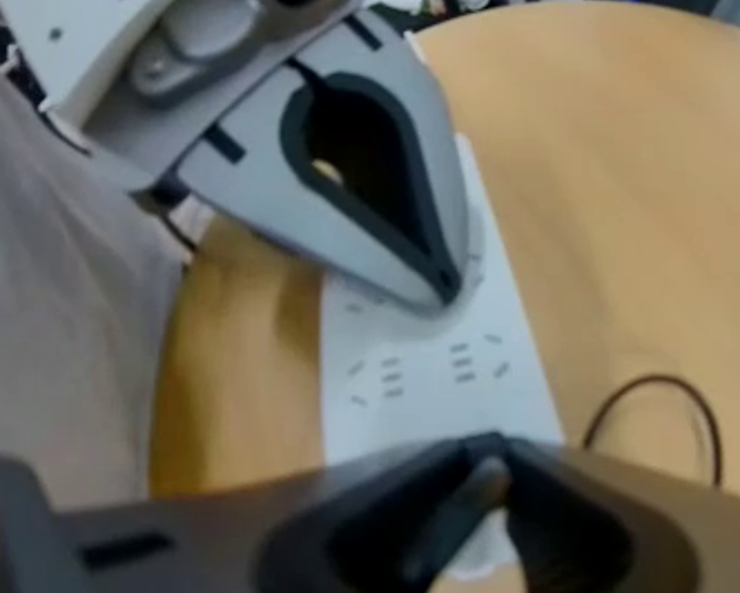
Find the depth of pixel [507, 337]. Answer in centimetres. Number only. 13.8
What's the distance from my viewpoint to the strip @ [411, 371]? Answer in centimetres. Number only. 14.5
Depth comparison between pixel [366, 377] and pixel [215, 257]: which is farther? pixel [215, 257]
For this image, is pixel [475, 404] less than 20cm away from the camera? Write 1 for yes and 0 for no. 1
